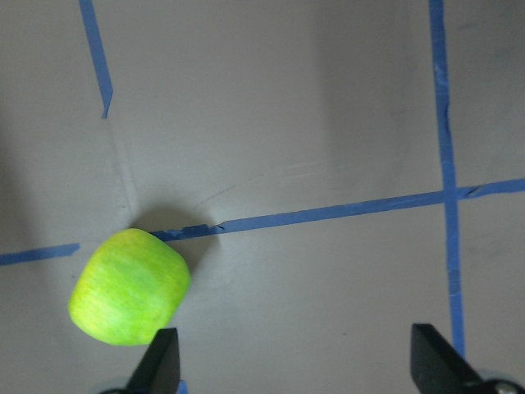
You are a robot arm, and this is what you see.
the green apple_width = 2.7 in.
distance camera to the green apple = 10.3 in.
